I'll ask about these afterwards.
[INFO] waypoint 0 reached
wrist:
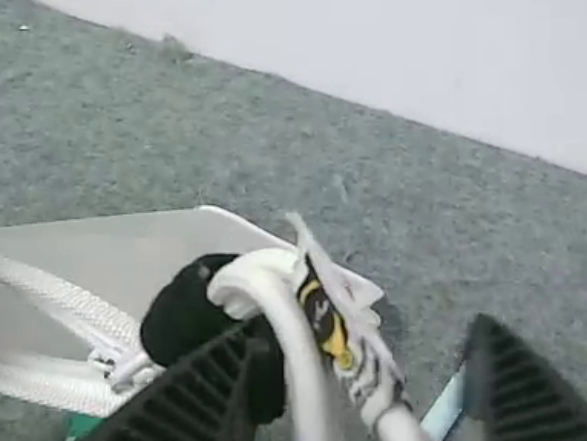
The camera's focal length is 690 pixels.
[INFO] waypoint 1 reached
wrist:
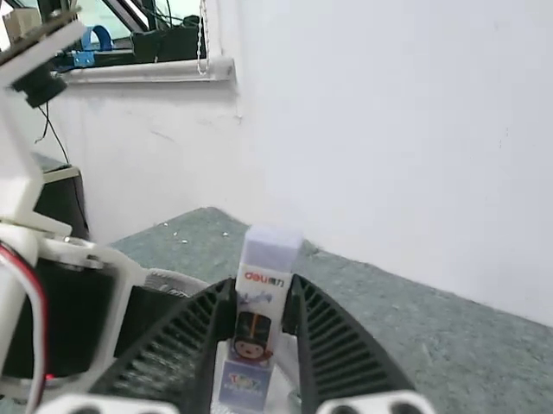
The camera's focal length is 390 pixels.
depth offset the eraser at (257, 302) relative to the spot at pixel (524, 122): -31.9 centimetres
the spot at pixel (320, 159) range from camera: 65.3 centimetres
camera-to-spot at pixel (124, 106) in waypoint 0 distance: 65.3 centimetres
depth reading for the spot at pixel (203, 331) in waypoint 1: 10.0 centimetres
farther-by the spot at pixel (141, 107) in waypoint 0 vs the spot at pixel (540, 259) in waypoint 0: 15.2 centimetres
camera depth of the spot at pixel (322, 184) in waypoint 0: 56.9 centimetres
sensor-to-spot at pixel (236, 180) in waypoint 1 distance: 82.3 centimetres
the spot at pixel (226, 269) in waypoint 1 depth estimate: 66.3 centimetres
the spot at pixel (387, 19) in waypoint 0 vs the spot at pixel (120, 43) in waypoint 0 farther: The spot at pixel (120, 43) in waypoint 0
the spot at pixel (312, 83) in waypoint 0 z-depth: 71.3 centimetres
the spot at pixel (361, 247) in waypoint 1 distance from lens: 66.9 centimetres
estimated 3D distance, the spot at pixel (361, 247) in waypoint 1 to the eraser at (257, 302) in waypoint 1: 56.4 centimetres
